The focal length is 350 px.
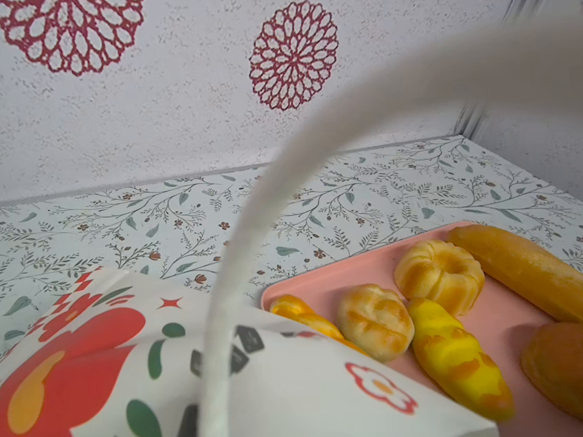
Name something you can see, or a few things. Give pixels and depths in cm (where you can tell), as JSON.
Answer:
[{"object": "cord handle", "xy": [219, 347]}, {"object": "pink tray", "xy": [291, 286], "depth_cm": 45.1}]

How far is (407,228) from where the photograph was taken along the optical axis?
59.5 cm

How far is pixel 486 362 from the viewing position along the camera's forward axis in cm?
38.2

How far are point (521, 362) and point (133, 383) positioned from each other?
44.4cm

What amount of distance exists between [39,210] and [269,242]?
36.0 cm

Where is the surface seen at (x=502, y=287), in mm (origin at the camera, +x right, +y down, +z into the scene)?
(261, 84, 528)

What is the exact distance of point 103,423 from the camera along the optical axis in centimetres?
9.5

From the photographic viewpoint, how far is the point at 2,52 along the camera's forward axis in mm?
405

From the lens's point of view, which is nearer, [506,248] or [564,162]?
[506,248]

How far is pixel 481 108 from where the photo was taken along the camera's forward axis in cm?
89.7

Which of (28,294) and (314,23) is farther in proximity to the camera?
(314,23)

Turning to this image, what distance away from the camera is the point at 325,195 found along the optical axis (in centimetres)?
62.9

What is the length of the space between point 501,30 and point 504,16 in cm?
2.2

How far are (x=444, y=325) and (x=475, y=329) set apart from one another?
7.7 centimetres

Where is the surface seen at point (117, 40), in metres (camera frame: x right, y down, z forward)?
(-0.257, -0.247, 0.475)

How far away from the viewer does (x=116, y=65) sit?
1.608ft

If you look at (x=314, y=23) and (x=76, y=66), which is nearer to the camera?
(x=76, y=66)

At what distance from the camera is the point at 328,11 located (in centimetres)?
62.1
